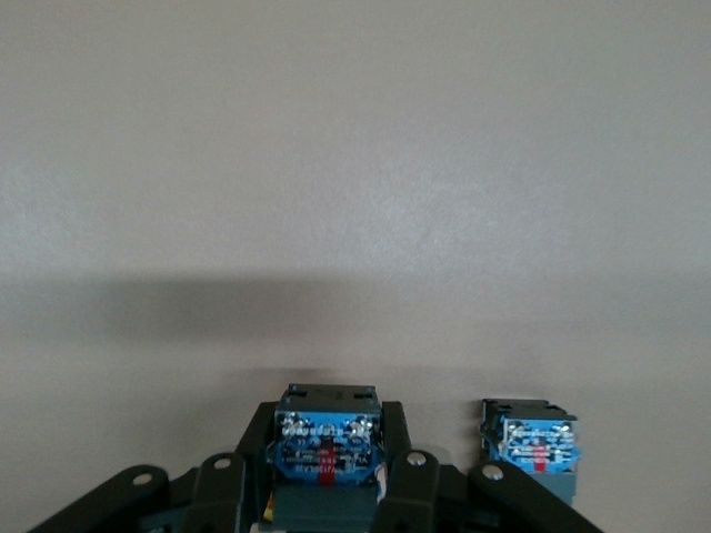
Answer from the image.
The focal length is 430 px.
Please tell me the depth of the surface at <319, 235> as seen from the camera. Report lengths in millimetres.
202 mm
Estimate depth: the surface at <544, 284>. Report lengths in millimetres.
208 mm
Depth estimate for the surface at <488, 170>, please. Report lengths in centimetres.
20.5 cm
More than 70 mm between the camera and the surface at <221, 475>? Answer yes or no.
Yes
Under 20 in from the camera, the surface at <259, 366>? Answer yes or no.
Yes
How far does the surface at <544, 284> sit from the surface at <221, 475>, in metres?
0.165 m
